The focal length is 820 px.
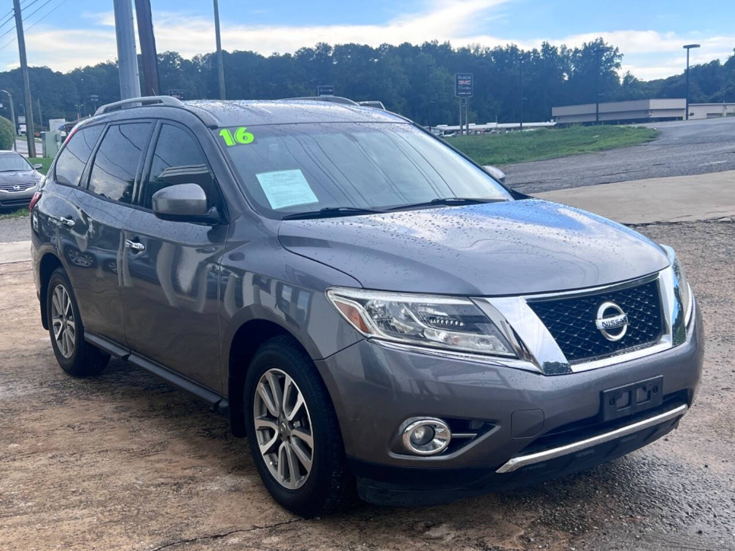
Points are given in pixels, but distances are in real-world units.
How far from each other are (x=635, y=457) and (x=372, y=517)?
1.45 m

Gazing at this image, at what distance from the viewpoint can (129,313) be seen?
4688 mm

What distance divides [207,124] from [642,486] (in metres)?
2.80

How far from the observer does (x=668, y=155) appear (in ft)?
68.5

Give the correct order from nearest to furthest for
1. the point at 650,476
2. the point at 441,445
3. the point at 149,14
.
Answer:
the point at 441,445, the point at 650,476, the point at 149,14

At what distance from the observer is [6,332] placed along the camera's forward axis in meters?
7.42

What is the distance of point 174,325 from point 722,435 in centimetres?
290

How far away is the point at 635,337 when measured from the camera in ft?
10.6

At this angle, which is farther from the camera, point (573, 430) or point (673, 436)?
point (673, 436)

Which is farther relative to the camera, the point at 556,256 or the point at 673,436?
the point at 673,436

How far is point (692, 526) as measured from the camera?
331 centimetres

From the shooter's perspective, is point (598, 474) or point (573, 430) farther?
point (598, 474)

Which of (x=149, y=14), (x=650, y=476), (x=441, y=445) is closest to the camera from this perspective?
(x=441, y=445)

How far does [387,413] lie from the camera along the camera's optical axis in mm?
2961

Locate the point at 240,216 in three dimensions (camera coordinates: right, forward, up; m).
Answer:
(-0.59, 3.83, 0.28)

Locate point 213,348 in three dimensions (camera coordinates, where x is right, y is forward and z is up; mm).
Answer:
(-734, 3893, -348)

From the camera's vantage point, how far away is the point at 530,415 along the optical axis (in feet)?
9.53

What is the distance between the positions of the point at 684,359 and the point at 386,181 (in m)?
1.75

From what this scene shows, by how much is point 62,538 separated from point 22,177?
779 inches

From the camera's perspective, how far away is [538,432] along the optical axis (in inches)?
116

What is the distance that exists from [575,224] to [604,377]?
988 millimetres

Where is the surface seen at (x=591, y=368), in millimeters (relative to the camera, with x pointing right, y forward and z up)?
(826, 3020, -344)

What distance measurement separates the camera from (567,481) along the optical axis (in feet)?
12.4
